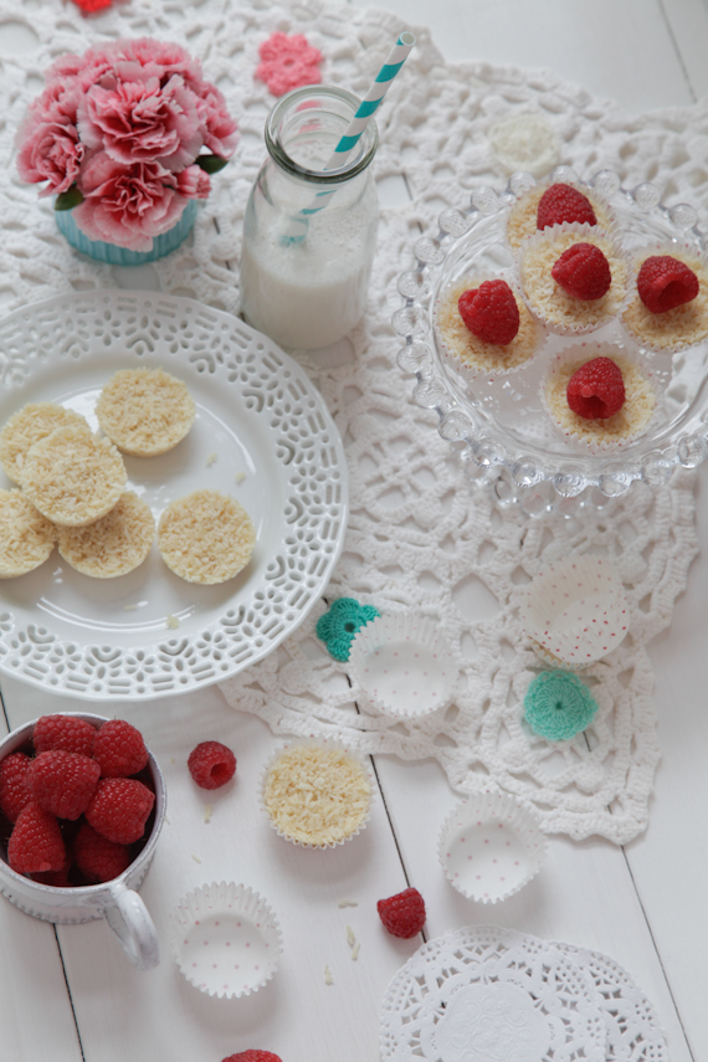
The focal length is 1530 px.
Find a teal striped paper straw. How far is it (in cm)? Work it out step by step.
Pixel: (354, 133)
Edges: (290, 242), (411, 34)
Apparent span = √((411 − 290)² + (242 − 34)²) = 241 px
Physical span ≈ 10.1 cm
Depth = focal length × physical span / apparent span = 1530 × 10.1 / 241 = 64.1 cm
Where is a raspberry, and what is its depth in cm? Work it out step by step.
Pixel: (63, 783)
Edges: (29, 768), (92, 794)
Apparent span = √((92 − 29)² + (794 − 768)²) = 68 px
Physical span ≈ 2.8 cm
Depth = focal length × physical span / apparent span = 1530 × 2.8 / 68 = 63.0 cm
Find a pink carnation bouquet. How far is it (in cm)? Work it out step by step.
Pixel: (126, 138)
Edges: (26, 180), (217, 91)
Apparent span = √((217 − 26)² + (180 − 91)²) = 211 px
Physical span ≈ 9.6 cm
Depth = focal length × physical span / apparent span = 1530 × 9.6 / 211 = 69.6 cm
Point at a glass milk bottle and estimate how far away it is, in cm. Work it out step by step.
Pixel: (311, 222)
Edges: (298, 347), (321, 88)
Apparent span = √((321 − 298)² + (347 − 88)²) = 260 px
Physical span ≈ 11.9 cm
Depth = focal length × physical span / apparent span = 1530 × 11.9 / 260 = 70.0 cm
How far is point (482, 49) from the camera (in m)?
0.80
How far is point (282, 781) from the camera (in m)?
0.70
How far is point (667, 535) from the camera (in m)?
0.75
